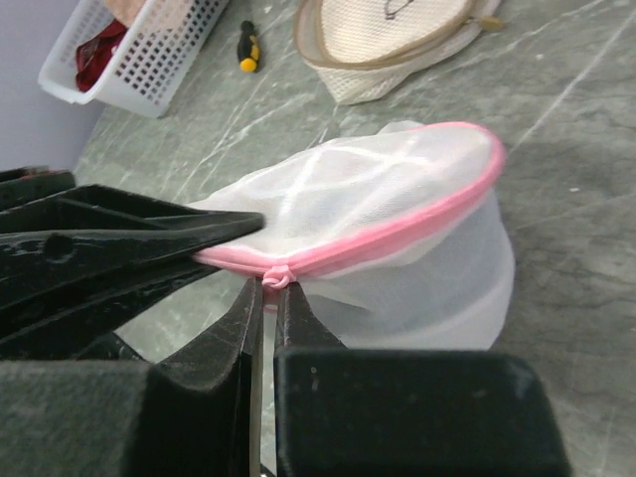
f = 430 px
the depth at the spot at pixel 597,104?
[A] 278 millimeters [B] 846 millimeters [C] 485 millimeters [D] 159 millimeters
[A]
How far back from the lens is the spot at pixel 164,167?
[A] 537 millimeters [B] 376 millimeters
[A]
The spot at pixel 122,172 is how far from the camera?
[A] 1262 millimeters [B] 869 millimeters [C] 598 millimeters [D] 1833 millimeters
[C]
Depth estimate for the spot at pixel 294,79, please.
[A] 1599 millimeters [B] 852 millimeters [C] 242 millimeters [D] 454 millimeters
[D]
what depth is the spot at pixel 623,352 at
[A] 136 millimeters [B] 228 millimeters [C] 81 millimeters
[B]
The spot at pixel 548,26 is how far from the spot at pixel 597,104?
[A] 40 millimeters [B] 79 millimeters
[B]
